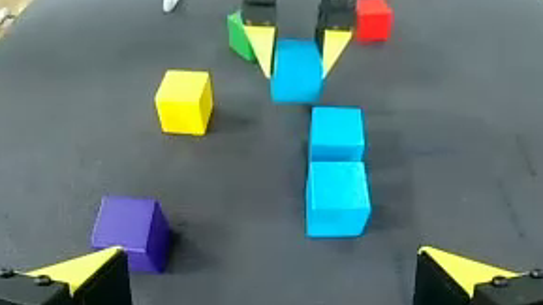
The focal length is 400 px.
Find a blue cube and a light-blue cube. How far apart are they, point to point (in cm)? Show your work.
Blue cube: pixel (297, 76), depth: about 25.4 cm
Light-blue cube: pixel (339, 194), depth: about 19.7 cm
Difference across the image: about 6.8 cm
Depth difference = 25.4 - 19.7 = 5.7 cm
Total distance = sqrt(difference across the image^2 + depth difference^2) = sqrt(6.8^2 + 5.7^2) = 8.9 cm
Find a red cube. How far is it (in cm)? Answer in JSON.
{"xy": [372, 10], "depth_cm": 33.2}
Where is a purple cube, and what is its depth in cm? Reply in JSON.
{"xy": [130, 223], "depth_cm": 18.0}
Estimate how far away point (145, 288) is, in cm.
18.5
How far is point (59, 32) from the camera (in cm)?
35.8
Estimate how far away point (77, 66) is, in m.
0.32
